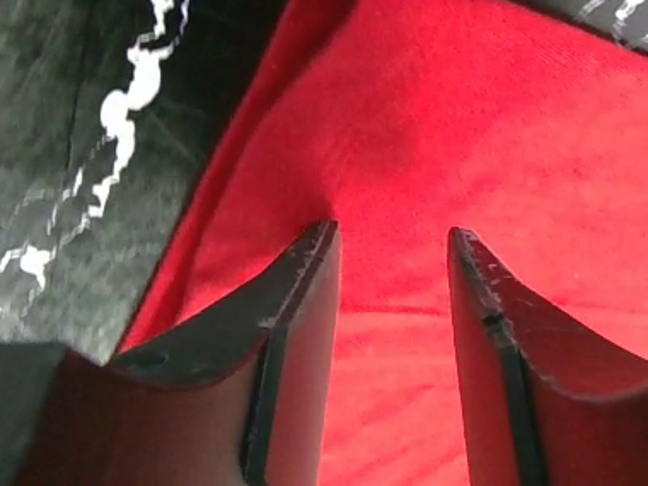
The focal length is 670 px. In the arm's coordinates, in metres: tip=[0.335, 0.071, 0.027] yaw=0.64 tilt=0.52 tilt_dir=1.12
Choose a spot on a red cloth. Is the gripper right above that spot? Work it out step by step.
Red cloth: pixel (416, 106)
Going straight down, the gripper lands at: (369, 206)
Gap right in the picture ~ 0.011 m
Gap up in the picture ~ 0.027 m
Picture right, in the arm's axes = (cos(yaw), sin(yaw)) = (cos(0.64), sin(0.64)) = (0.802, 0.597)
Picture up, in the arm's axes = (-sin(yaw), cos(yaw)) = (-0.597, 0.802)
Move = gap right * picture right + gap up * picture up = 0.011 * (0.802, 0.597) + 0.027 * (-0.597, 0.802) = (-0.007, 0.028) m
New position = tip + move = (0.335, 0.071) + (-0.007, 0.028) = (0.328, 0.099) m
Distance to move = sqrt((-0.007)**2 + 0.028**2) = 0.029 m
Lined up (within 0.02 m)? 0.029 >= 0.02, so no
